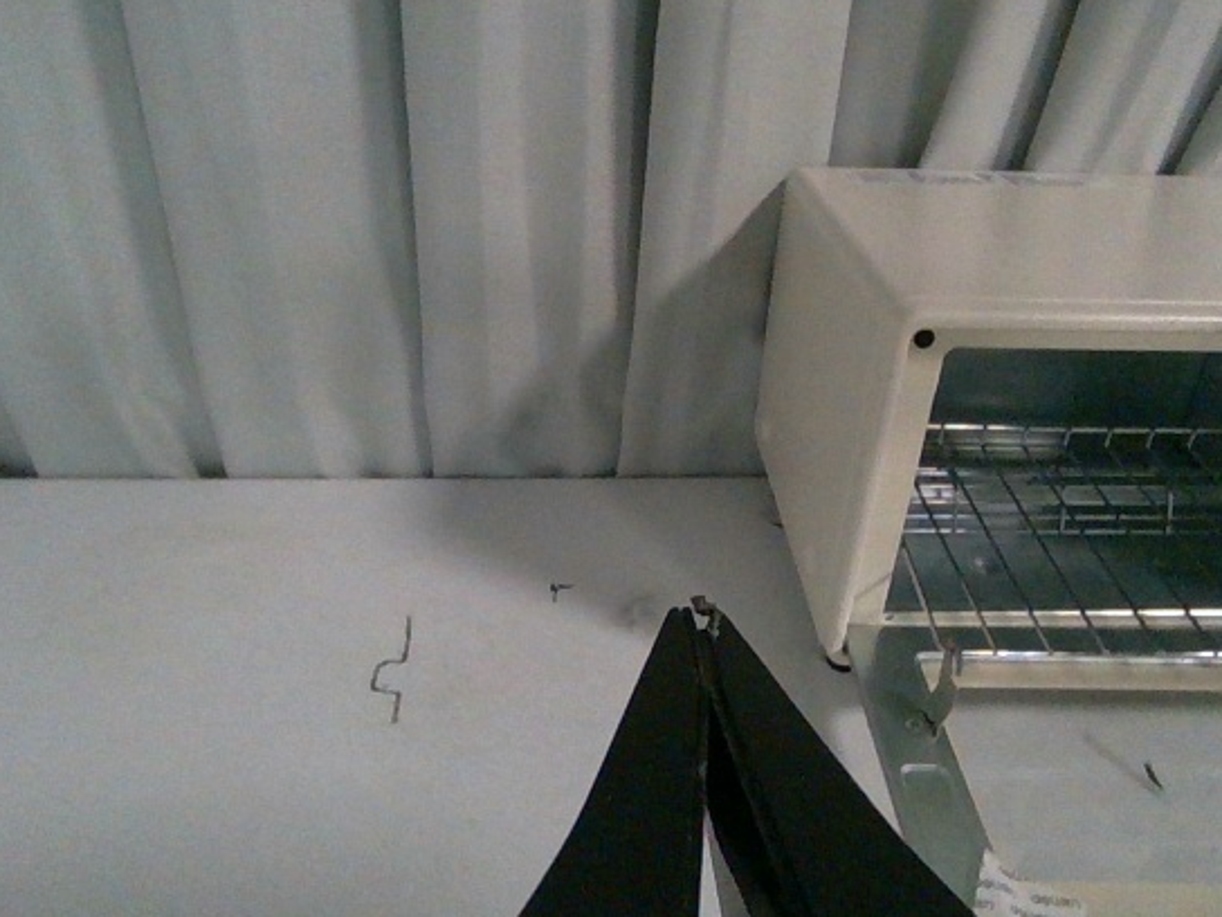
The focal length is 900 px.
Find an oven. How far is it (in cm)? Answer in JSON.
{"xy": [1038, 414], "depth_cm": 51.9}
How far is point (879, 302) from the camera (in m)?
0.340
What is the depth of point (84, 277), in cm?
47.9
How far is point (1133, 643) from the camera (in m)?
0.396
